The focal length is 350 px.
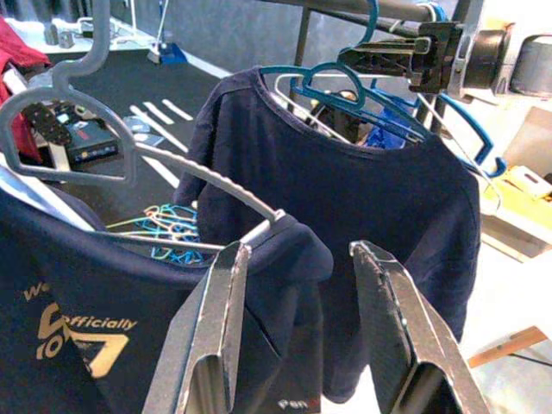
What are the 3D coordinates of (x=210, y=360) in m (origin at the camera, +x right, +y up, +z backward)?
(-0.013, -0.030, -0.066)

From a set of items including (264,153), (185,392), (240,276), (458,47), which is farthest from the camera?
(264,153)

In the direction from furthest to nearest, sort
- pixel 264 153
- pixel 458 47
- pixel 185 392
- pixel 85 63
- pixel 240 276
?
1. pixel 264 153
2. pixel 458 47
3. pixel 85 63
4. pixel 240 276
5. pixel 185 392

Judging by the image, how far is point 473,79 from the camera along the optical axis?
0.311 meters

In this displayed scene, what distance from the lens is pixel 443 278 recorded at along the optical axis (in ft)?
1.353

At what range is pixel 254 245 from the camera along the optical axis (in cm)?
27.7

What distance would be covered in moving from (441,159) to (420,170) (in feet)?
0.080

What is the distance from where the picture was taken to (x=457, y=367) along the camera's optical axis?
0.065m

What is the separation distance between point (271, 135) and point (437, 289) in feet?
0.926

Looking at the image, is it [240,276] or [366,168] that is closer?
[240,276]

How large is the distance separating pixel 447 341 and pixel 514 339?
3.538 ft

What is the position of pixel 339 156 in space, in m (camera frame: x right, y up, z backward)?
(0.071, 0.060, -0.402)

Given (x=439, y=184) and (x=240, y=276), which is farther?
(x=439, y=184)

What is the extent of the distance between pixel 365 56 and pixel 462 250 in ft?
0.792

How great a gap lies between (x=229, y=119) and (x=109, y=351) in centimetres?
31.5

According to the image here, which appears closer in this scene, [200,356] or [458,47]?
[200,356]

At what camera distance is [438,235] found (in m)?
0.396

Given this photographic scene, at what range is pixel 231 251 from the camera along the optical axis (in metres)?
0.099

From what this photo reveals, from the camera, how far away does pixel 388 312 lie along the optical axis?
7.8 cm

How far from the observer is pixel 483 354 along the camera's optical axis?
3.127 feet

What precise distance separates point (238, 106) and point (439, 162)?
0.264 meters

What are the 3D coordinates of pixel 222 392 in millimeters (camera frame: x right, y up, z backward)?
(-11, -37, -68)

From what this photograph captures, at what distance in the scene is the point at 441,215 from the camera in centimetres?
38.7
